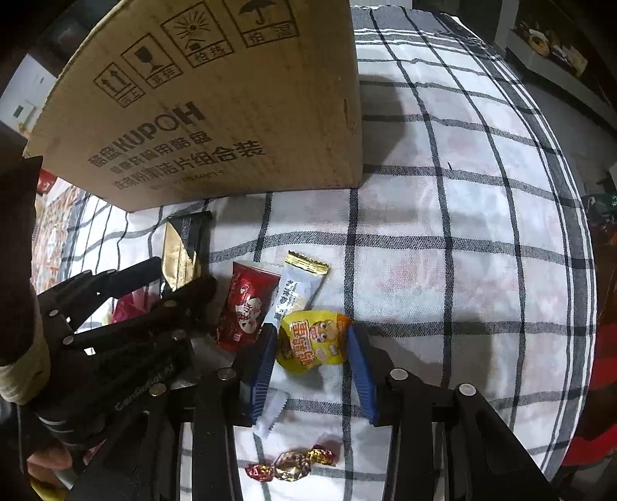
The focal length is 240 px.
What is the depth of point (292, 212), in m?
0.16
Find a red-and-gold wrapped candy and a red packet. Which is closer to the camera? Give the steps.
Red-and-gold wrapped candy: pixel (293, 463), depth ≈ 10.9 cm
Red packet: pixel (245, 308), depth ≈ 13.1 cm
Compare the depths: 10.9 < 13.1
Answer: red-and-gold wrapped candy
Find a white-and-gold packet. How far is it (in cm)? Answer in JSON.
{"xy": [297, 289], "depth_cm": 13.6}
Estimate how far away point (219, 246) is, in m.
0.16
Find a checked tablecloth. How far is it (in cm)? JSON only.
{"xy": [463, 231], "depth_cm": 13.0}
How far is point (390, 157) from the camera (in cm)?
15.0
